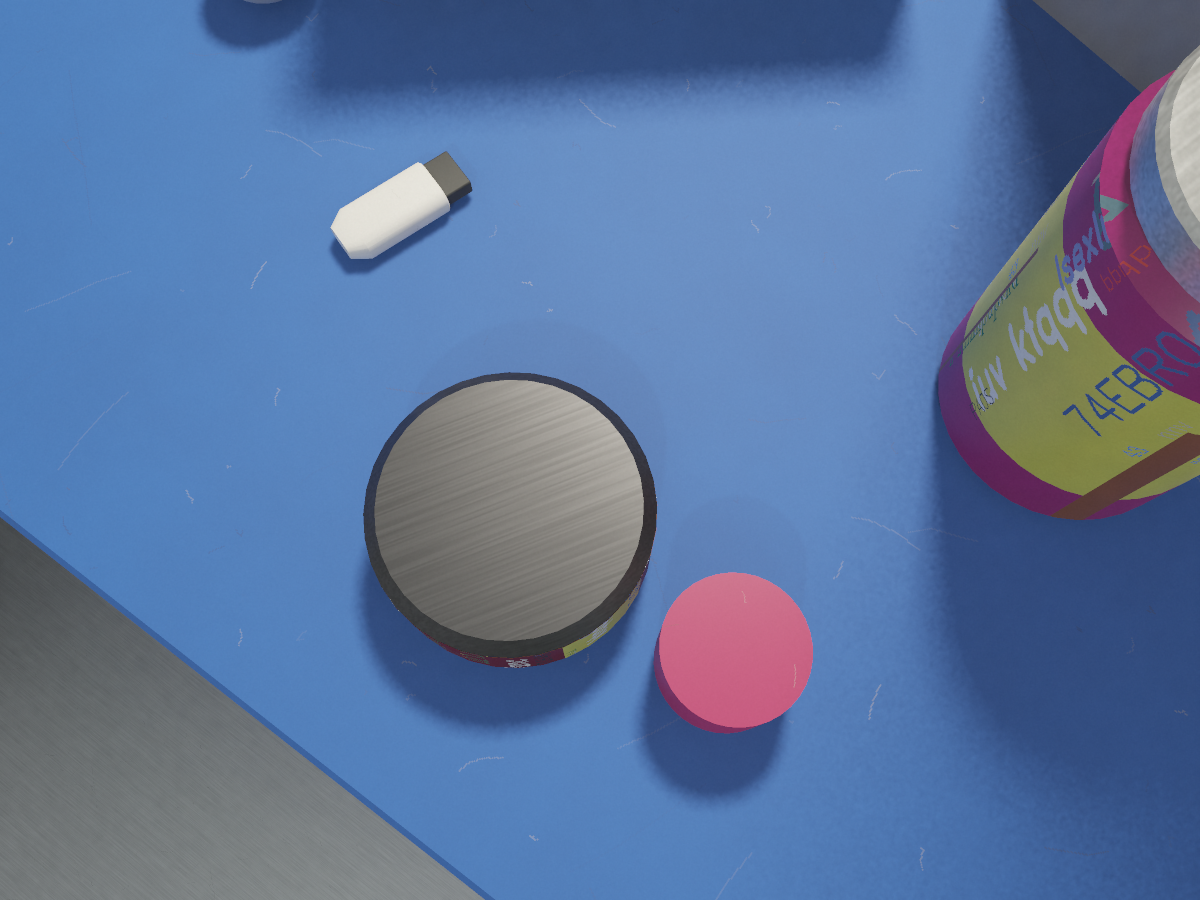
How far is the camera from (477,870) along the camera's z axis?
30.8 centimetres

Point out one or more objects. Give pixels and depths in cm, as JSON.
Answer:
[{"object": "plug", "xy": [399, 207], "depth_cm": 36.1}]

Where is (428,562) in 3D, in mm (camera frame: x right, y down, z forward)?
(-48, 32, 300)

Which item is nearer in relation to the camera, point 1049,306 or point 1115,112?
point 1049,306

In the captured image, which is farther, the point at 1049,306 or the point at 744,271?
the point at 744,271

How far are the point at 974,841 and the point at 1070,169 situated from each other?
9.10 inches

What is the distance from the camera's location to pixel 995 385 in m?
0.30

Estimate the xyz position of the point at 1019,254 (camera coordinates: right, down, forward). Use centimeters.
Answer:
(11.4, -5.3, 28.9)

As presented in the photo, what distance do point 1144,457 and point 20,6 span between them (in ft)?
1.36

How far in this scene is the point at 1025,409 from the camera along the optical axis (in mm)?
292

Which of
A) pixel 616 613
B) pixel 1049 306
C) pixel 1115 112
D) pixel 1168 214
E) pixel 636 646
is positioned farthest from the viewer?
pixel 1115 112

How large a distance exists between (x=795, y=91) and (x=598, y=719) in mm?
233

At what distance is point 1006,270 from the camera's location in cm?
29.9

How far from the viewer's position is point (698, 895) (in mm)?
306

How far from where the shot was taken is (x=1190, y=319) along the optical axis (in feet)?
0.73

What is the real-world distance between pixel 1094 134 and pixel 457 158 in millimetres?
228

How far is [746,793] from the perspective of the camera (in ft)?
1.03

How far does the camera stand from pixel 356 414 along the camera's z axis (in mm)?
351
